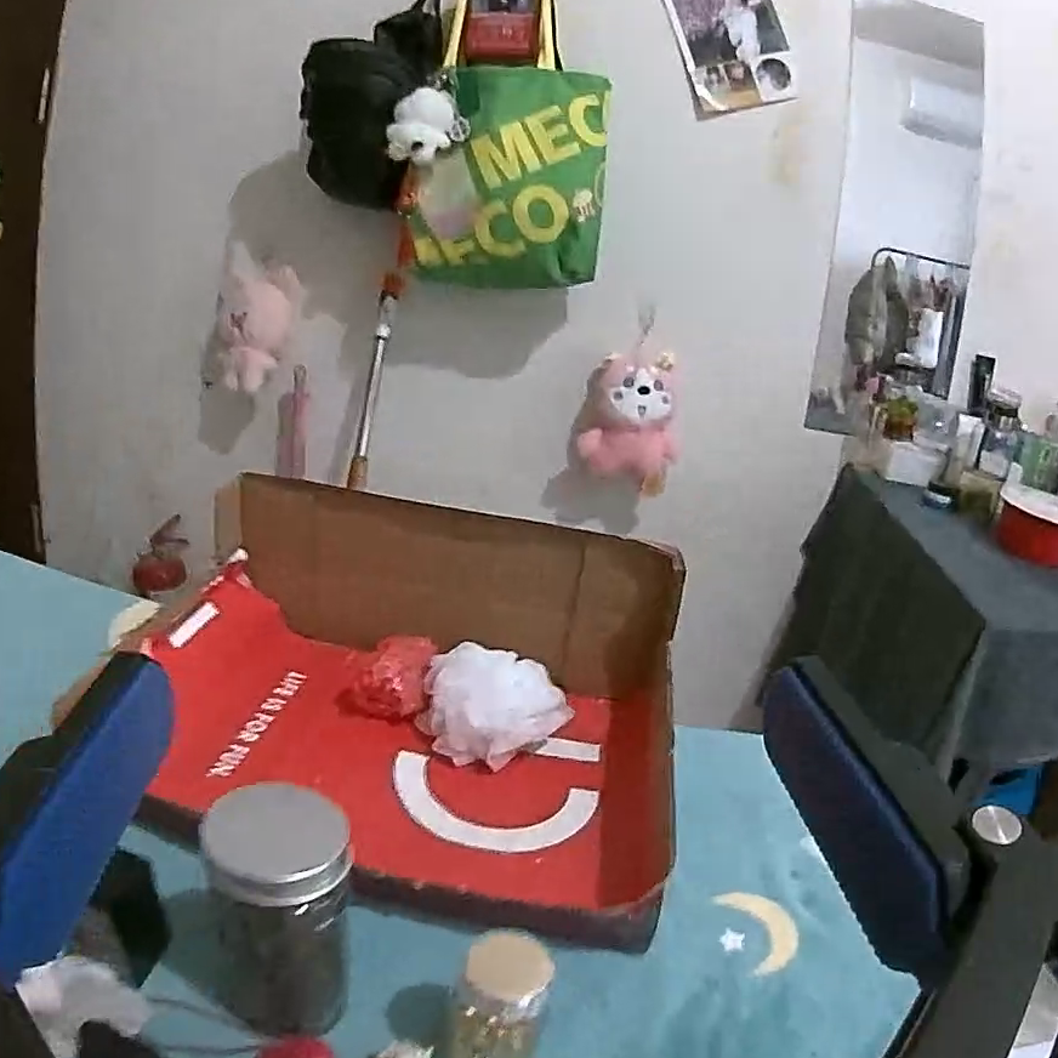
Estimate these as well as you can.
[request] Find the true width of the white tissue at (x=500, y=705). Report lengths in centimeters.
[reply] I'd estimate 8.9 cm.
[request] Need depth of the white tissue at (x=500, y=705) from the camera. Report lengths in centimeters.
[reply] It's 47.2 cm away.
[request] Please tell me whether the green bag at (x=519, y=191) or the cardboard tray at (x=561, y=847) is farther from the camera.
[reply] The green bag, it's more distant.
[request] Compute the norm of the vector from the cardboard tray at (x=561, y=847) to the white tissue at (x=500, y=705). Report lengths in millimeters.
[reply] 104 mm or so.
